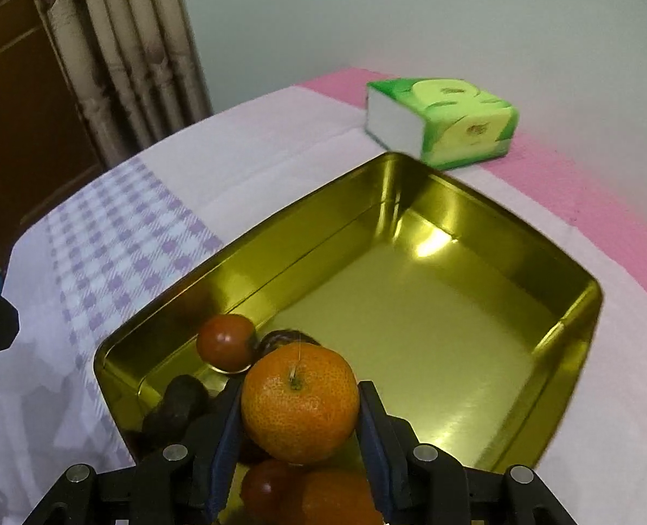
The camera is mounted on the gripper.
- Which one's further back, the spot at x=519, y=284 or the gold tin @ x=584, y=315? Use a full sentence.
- Of the spot at x=519, y=284 and the gold tin @ x=584, y=315, the one sitting further away is the spot at x=519, y=284.
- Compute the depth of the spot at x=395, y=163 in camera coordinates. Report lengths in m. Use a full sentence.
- The distance between the camera and the spot at x=395, y=163 comes out to 0.231 meters.
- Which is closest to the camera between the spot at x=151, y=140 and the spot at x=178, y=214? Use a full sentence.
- Between the spot at x=151, y=140 and the spot at x=178, y=214, the one that comes first in depth is the spot at x=178, y=214.
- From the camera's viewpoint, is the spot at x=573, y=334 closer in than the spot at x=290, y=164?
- Yes
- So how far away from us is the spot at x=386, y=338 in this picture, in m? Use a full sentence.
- The photo places the spot at x=386, y=338 at a depth of 0.187 meters.
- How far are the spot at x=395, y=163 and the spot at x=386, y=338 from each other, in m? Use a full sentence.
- From the spot at x=395, y=163 to the spot at x=386, y=338 it is 0.124 meters.
